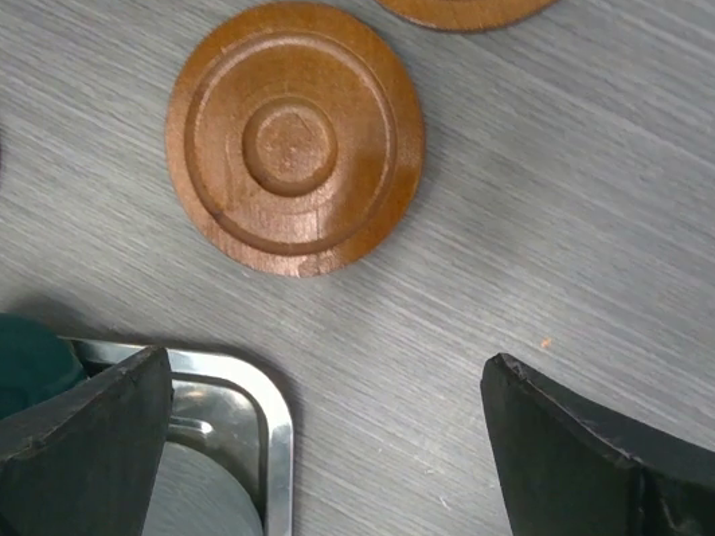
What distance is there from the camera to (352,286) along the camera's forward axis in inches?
10.17

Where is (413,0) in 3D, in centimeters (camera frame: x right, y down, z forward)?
(2.1, -10.0, 22.2)

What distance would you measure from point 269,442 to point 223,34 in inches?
7.21

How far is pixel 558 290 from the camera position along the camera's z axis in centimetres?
24.5

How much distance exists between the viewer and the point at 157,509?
0.785 ft

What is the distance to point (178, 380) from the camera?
274 millimetres

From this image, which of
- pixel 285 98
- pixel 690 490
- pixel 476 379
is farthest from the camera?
pixel 476 379

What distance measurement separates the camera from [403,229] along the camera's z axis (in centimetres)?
24.9

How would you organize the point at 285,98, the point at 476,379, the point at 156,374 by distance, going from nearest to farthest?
the point at 156,374
the point at 285,98
the point at 476,379

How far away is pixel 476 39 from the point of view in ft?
0.75

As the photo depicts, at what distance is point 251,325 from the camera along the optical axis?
0.27m

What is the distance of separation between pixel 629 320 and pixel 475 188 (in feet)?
0.28

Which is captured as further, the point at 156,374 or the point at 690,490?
the point at 156,374

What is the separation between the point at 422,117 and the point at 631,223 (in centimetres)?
9.3

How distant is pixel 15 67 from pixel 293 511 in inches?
9.79

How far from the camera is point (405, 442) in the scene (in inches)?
10.65

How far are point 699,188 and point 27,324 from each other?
0.959 ft

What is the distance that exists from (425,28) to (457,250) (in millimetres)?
89

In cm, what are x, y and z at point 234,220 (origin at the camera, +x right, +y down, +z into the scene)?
(-5.3, -2.0, 25.1)

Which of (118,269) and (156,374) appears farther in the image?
(118,269)

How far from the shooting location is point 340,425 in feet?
0.90

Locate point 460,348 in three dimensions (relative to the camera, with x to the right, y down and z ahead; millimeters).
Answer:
(45, 36, 257)

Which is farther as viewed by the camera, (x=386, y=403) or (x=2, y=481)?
(x=386, y=403)
